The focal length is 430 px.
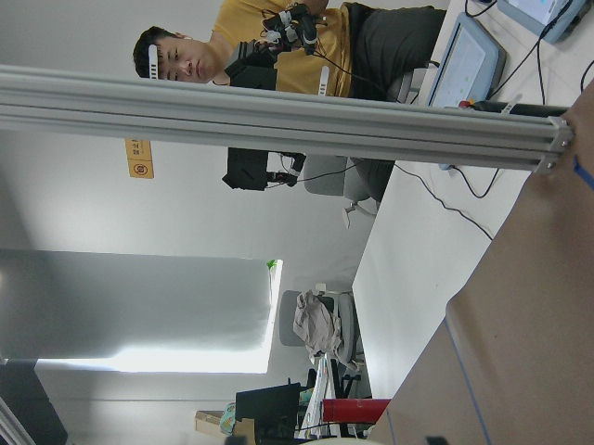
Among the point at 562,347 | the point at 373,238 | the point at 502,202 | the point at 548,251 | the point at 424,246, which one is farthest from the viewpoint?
the point at 373,238

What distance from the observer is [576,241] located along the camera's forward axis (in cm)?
50.9

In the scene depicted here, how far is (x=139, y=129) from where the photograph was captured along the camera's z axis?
0.474m

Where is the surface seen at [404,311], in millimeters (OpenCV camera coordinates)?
(316, 269, 1281)

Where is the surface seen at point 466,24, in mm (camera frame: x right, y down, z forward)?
(365, -427, 930)

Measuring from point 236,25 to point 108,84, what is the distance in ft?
4.173

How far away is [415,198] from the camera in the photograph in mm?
1243

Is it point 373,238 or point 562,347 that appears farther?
point 373,238

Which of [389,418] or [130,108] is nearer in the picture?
[130,108]

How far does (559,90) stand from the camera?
69.4cm

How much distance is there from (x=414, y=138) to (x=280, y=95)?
0.163m

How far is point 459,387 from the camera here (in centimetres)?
75.4

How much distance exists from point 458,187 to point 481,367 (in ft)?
1.475

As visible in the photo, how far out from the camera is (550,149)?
521 millimetres

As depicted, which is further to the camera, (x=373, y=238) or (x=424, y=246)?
(x=373, y=238)

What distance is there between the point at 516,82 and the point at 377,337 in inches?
38.53

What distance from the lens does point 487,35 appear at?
0.863m

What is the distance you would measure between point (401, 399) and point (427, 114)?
0.754 m

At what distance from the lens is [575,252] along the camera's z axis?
50.8cm

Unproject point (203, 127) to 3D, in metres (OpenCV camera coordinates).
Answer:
(-0.104, -0.104, 0.475)

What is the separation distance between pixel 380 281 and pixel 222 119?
44.96 inches

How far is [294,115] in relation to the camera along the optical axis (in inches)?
18.80

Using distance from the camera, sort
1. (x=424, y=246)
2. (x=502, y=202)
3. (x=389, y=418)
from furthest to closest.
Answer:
(x=424, y=246) > (x=389, y=418) > (x=502, y=202)
